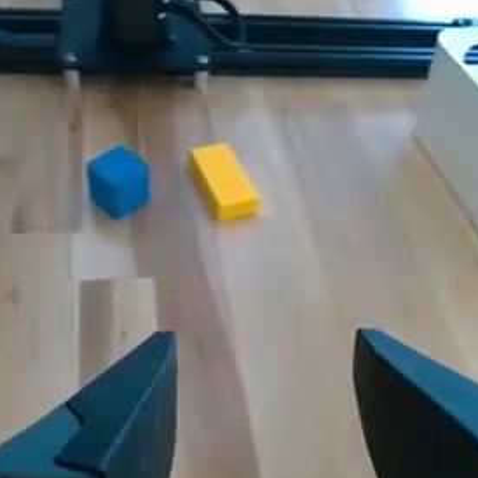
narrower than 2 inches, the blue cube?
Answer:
yep
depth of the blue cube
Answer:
14.4 inches
